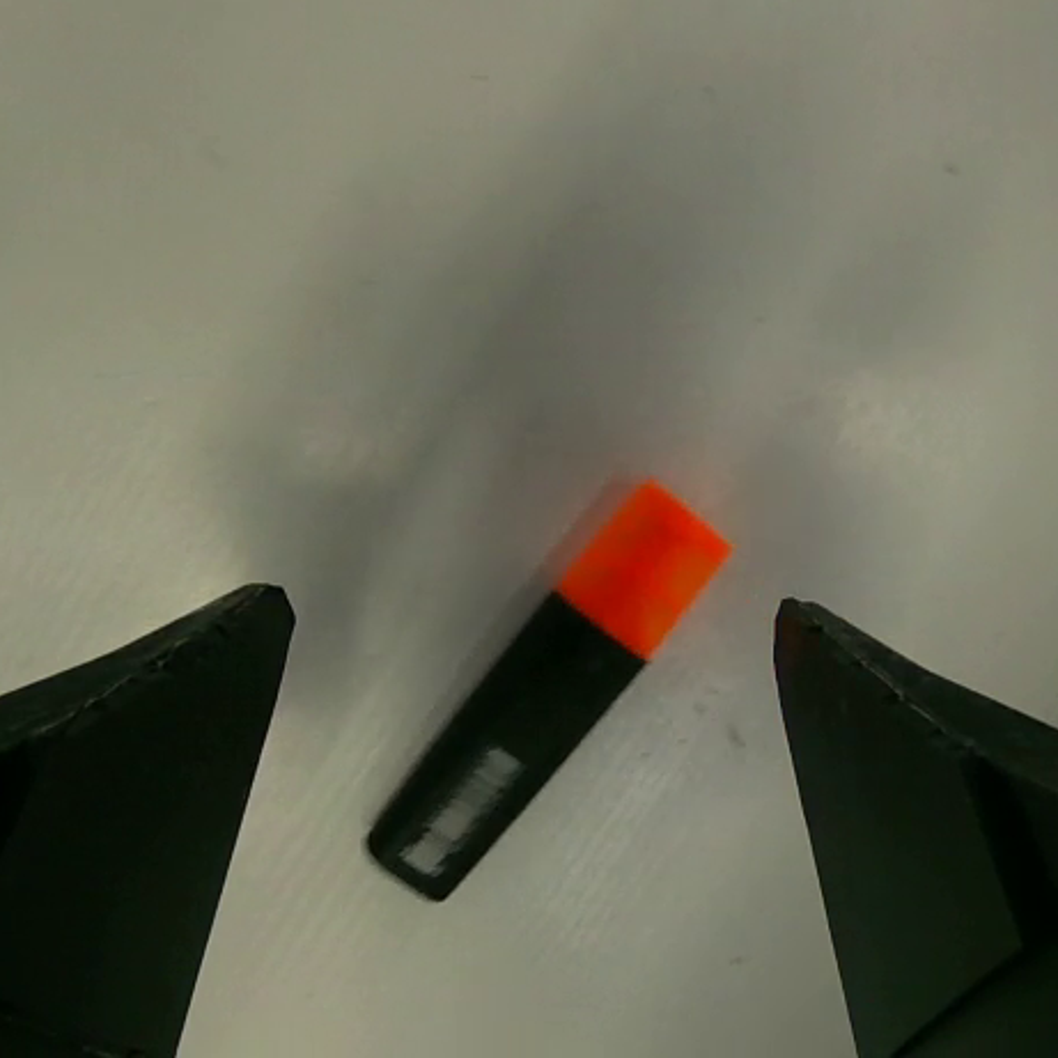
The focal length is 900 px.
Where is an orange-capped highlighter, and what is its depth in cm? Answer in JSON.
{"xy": [632, 586], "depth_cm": 19.6}
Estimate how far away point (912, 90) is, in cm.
21.1
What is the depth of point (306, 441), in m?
0.198
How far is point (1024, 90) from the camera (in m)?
0.215
